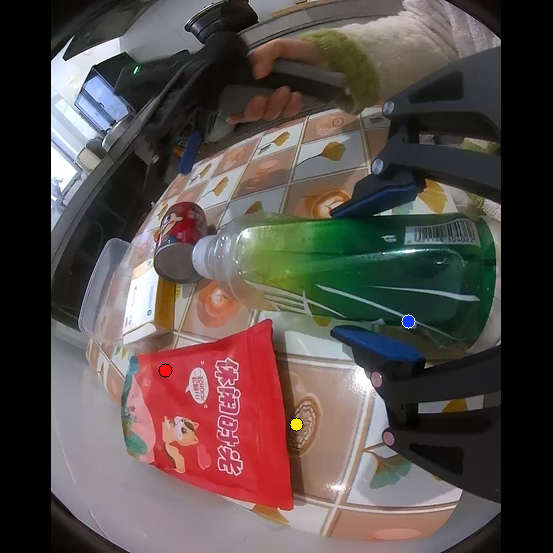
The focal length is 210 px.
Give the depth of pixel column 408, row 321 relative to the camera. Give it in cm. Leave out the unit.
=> 8.4
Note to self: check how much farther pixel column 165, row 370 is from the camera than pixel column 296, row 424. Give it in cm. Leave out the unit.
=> 6.4
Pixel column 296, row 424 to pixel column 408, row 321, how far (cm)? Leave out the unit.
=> 9.4
